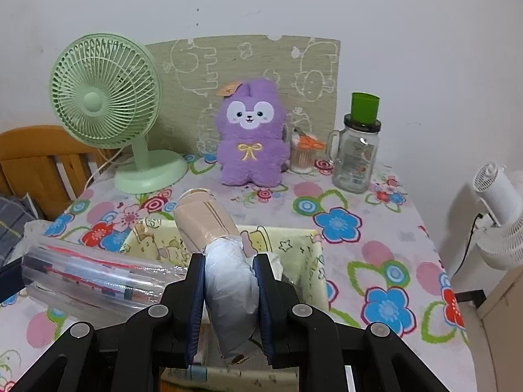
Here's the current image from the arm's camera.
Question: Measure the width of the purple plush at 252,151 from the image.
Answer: 120 mm

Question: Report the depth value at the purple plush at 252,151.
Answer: 467 mm

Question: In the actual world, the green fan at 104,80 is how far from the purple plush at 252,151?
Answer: 288 mm

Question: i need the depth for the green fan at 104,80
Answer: 337 mm

